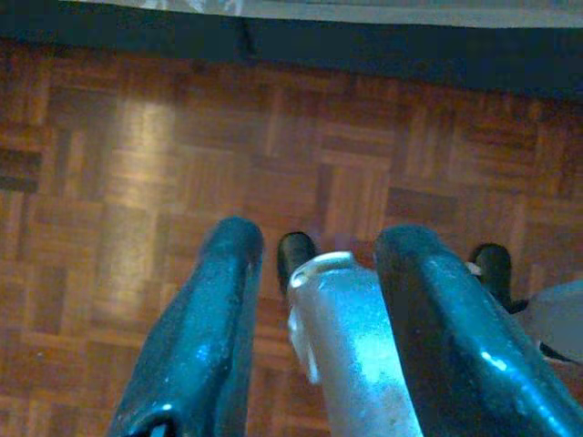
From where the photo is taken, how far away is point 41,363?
0.686 metres

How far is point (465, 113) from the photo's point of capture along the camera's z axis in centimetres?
65.0

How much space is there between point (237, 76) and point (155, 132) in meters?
0.177

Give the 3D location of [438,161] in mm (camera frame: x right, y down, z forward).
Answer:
(256, -106, 662)

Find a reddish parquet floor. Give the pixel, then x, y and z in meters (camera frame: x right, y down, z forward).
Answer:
(137, 183), at (-0.289, -0.066, 0.658)

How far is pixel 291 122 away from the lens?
2.147 ft

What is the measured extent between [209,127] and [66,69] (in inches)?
10.86

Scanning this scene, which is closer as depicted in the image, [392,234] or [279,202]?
[392,234]

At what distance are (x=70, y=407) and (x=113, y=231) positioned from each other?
35.3cm

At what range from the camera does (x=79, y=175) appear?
0.659 m

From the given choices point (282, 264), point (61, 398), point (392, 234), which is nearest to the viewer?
point (392, 234)

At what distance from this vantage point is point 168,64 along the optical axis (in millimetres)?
640

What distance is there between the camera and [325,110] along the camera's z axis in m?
0.651

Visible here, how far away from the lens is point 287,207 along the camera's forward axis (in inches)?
26.65

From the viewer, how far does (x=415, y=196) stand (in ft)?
2.180

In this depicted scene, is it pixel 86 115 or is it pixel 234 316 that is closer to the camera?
pixel 234 316

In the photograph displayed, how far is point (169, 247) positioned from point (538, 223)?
670 mm

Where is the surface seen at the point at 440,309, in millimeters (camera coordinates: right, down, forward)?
(25, 16, 64)
